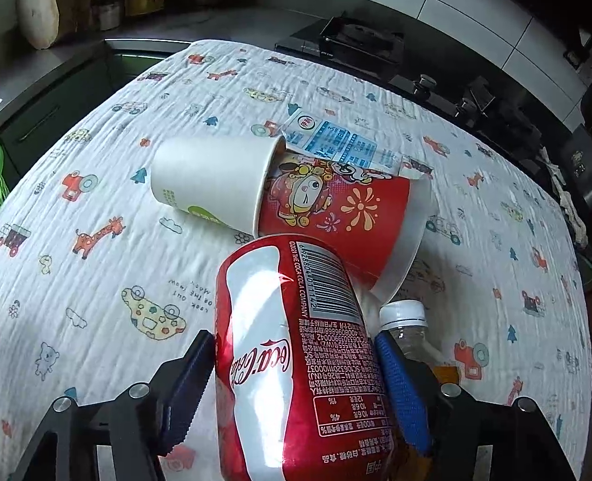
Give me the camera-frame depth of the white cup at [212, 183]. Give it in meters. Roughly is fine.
The depth is 0.17 m.

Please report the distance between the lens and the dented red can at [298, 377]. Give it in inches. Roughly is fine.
Roughly 3 in from the viewpoint.

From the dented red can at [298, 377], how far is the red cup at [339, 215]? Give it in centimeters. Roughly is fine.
Estimated: 9 cm.

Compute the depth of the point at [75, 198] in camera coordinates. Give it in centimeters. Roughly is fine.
Around 20 cm.

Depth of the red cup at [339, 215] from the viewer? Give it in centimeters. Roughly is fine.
It's roughly 15 cm from the lens.

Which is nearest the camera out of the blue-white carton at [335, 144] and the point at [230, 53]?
the blue-white carton at [335, 144]

